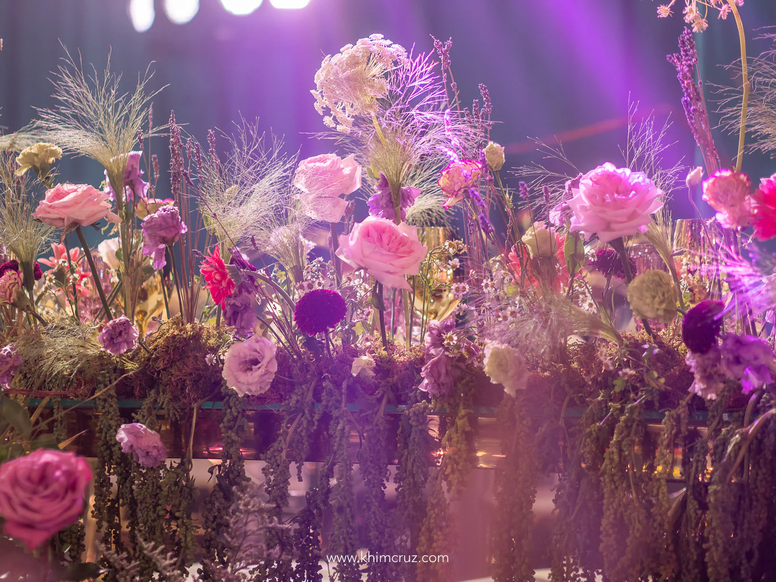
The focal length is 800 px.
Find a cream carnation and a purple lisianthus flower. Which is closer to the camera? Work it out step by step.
Cream carnation: at (505, 367), depth: about 72.1 cm
Purple lisianthus flower: at (161, 233), depth: about 81.8 cm
Comparison: 72.1 < 81.8
Closer to the camera: cream carnation
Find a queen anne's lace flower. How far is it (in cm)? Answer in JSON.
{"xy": [355, 80], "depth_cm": 82.3}
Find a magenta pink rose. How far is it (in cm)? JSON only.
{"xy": [613, 203], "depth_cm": 71.6}
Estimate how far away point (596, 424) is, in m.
0.73
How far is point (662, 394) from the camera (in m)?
0.74
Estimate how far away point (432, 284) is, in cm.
92.2
